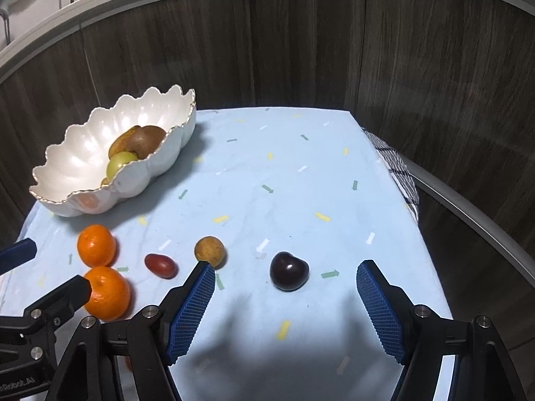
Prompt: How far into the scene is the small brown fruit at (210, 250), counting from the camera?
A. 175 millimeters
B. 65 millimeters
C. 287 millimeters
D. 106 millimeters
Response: A.

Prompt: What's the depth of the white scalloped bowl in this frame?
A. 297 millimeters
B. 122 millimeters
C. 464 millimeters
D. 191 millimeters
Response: A.

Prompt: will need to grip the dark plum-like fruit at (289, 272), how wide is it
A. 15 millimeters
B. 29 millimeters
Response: B.

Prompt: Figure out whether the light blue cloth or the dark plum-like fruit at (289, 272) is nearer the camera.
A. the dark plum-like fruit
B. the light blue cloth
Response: A.

